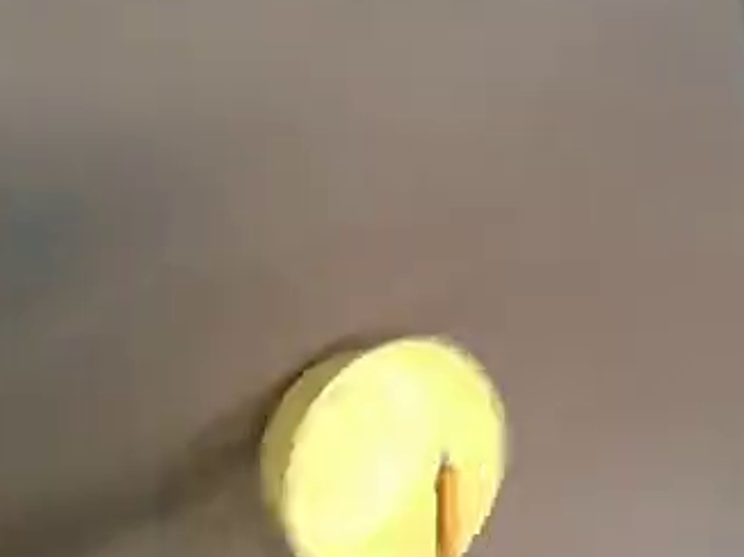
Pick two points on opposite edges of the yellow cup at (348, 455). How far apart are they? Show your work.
True size ≈ 11.6 cm
Endpoints: (265, 425), (490, 508)
Size in the image = √((490 − 265)² + (508 − 425)²) = 240 px
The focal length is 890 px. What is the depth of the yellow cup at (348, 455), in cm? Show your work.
Depth = focal length × true size / size in the image = 890 × 11.6 / 240 = 43.0 cm
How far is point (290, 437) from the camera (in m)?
0.361
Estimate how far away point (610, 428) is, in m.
0.557
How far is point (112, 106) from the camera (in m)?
0.328
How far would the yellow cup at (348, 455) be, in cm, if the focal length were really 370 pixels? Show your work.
Depth = focal length × true size / size in the image = 370 × 11.6 / 240 = 17.9 cm
